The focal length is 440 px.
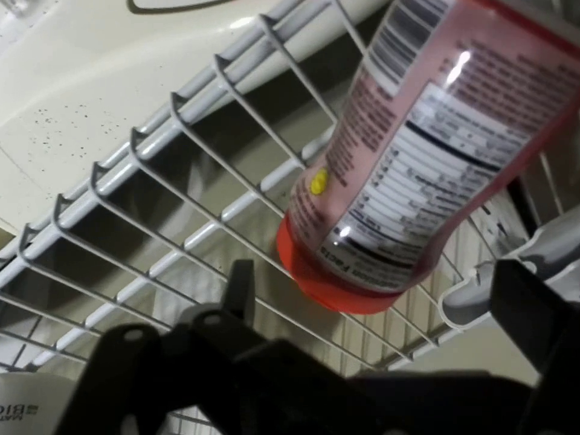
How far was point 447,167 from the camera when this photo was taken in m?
0.14

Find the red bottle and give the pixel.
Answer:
(422, 156)

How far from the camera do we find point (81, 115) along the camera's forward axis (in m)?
0.40

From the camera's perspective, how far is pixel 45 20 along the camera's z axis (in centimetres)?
40.8

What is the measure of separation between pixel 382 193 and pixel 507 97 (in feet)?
0.16

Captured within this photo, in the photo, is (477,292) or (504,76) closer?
(504,76)

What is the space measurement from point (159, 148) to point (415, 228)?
0.11 meters

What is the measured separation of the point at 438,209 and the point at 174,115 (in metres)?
0.11

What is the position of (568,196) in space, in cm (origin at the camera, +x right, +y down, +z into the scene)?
(17.1, -1.3, 27.3)

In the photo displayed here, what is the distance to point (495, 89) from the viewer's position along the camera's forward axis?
127 mm

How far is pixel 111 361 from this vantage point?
3.79 inches

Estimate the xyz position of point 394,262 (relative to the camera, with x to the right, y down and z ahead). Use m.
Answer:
(0.039, 0.017, 0.168)

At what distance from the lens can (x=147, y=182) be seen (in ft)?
2.83

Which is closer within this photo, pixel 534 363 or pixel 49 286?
pixel 534 363

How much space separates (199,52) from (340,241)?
0.816 feet

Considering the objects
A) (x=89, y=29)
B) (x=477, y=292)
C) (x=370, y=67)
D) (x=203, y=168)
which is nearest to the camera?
(x=370, y=67)

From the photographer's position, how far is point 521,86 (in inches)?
4.92

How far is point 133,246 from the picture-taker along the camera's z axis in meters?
0.83
